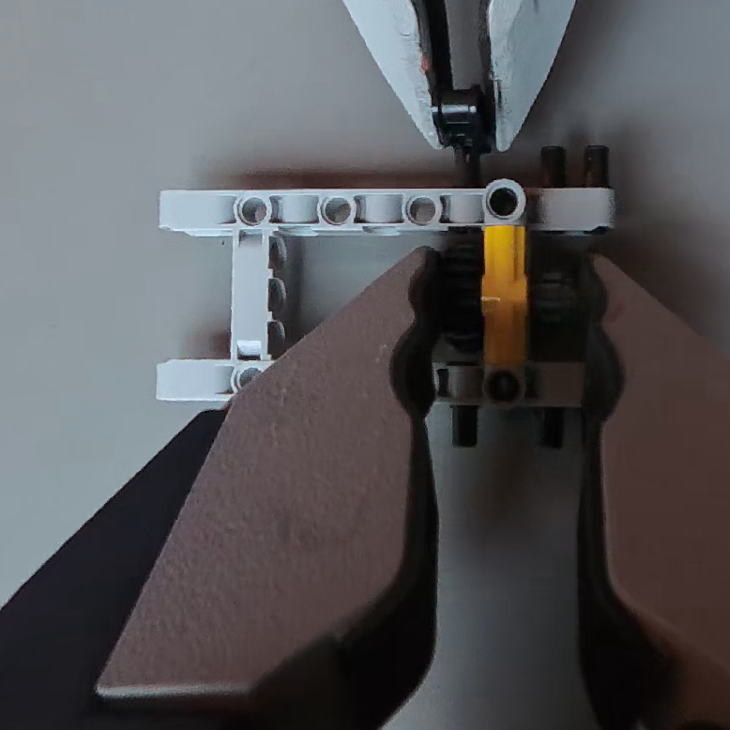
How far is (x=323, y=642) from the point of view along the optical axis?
0.231 feet

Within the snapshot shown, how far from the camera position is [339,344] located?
10.8 centimetres

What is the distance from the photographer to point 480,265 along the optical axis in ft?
0.449

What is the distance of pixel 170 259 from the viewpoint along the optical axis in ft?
0.562

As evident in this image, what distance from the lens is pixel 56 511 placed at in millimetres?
172

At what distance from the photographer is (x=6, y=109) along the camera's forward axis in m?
0.185

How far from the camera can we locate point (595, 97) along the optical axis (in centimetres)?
15.1

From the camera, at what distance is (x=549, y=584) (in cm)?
14.4

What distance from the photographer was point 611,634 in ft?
0.227
